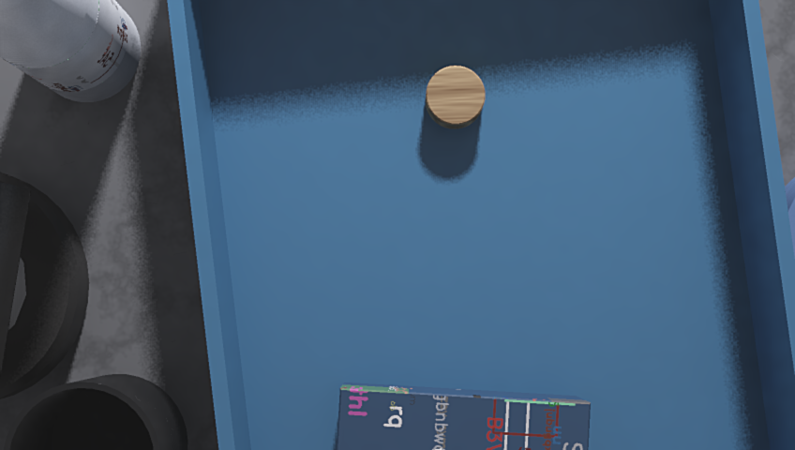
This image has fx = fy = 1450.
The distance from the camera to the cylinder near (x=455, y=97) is 31.0 inches.
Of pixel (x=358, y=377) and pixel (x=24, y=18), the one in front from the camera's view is pixel (x=24, y=18).
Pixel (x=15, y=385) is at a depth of 30.3 inches.
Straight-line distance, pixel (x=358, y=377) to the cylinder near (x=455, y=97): 6.4 inches.
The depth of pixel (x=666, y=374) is 31.5 inches.
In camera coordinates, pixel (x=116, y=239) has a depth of 31.8 inches.
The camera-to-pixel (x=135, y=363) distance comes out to 31.6 inches.
